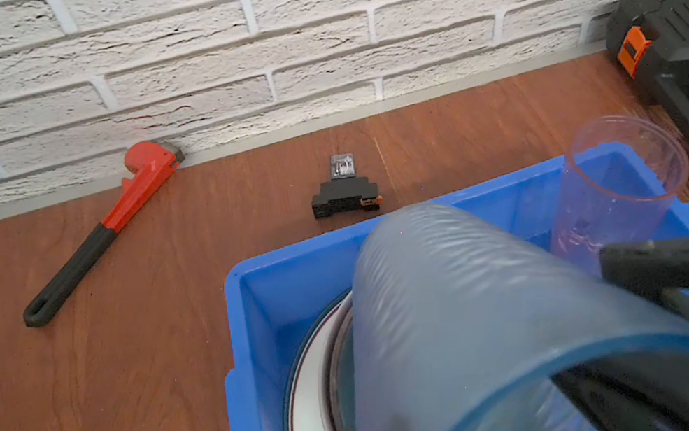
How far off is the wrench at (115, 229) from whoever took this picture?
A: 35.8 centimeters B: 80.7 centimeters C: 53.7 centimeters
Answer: C
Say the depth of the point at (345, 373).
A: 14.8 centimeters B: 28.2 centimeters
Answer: B
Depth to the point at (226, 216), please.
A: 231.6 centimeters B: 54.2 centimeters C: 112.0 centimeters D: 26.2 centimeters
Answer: B
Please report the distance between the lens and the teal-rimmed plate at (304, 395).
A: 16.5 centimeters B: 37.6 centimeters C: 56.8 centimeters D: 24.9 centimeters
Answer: B
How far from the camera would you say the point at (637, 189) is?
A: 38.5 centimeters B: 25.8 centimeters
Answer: A
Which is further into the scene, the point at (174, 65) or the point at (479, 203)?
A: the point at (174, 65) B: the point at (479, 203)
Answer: A
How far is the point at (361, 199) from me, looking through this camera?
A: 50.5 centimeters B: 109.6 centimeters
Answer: A
